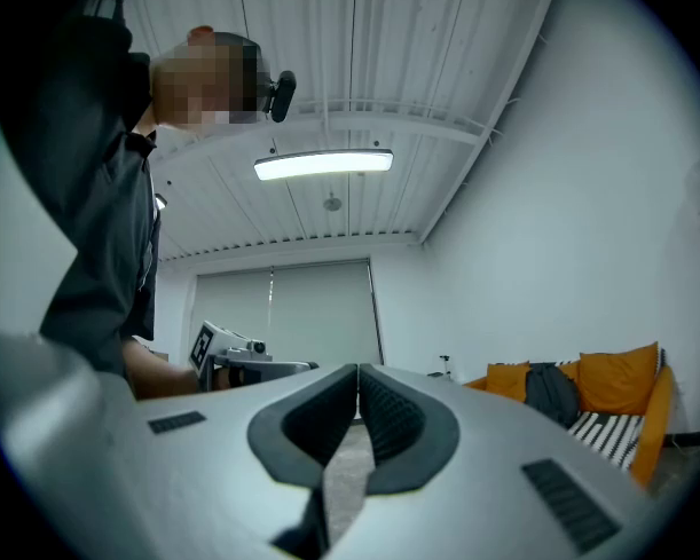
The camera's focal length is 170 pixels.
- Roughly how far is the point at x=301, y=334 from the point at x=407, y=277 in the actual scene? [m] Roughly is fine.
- 1.81 meters
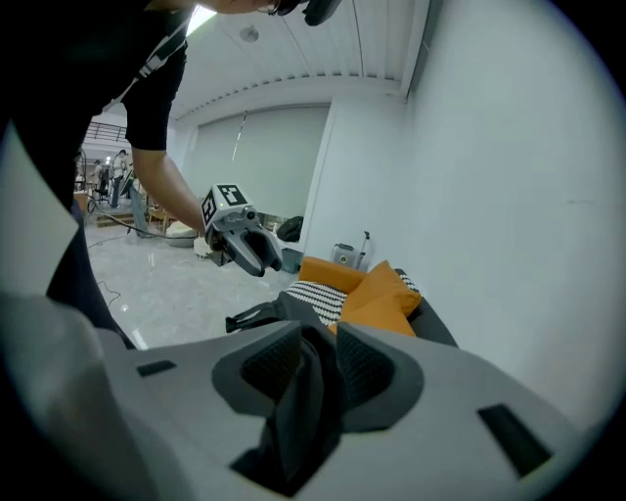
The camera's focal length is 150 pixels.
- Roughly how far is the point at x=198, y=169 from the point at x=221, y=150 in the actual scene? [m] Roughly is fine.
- 0.81 meters
